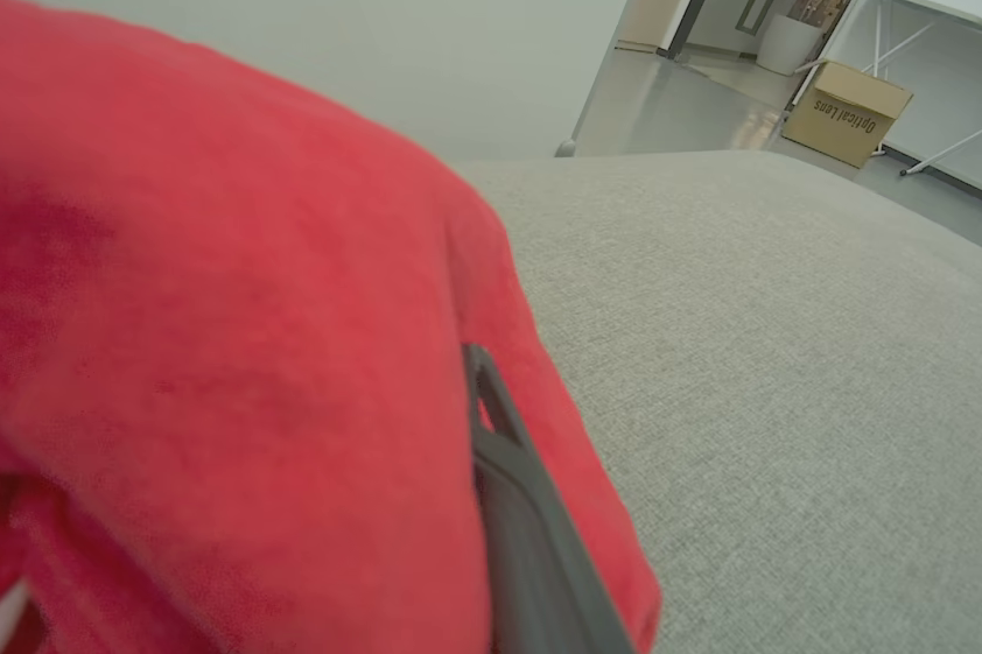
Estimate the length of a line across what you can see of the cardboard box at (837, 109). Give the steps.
True size ≈ 36.5 cm
Edges: (802, 95), (887, 131)
Apparent size = √((887 - 802)² + (131 - 95)²) = 92 px
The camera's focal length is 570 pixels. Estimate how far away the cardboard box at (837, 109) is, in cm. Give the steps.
Depth = focal length · true size / apparent size = 570 · 36.5 / 92 = 226.1 cm
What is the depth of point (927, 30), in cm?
258.4
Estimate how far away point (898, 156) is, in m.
2.797
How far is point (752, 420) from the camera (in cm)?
25.1
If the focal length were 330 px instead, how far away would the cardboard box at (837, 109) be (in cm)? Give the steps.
Depth = focal length · true size / apparent size = 330 · 36.5 / 92 = 130.9 cm
